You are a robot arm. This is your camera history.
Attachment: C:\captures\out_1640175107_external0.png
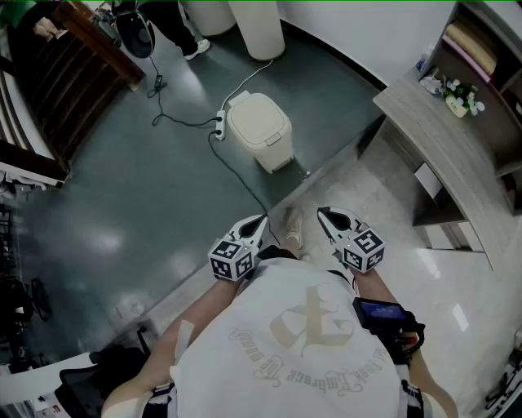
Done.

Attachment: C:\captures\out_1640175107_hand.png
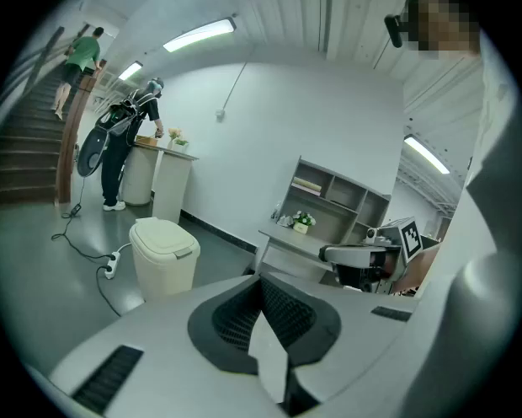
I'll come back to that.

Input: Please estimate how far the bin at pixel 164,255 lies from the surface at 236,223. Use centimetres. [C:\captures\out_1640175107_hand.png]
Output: 103.2 centimeters
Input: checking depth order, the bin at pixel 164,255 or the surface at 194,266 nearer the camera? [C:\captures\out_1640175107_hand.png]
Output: The bin at pixel 164,255
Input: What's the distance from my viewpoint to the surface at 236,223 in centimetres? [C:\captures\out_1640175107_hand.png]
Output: 136.6 centimeters
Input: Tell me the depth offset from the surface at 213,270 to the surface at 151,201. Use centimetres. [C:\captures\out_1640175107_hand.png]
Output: 62.3 centimeters
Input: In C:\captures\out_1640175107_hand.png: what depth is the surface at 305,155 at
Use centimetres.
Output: 111.8 centimeters
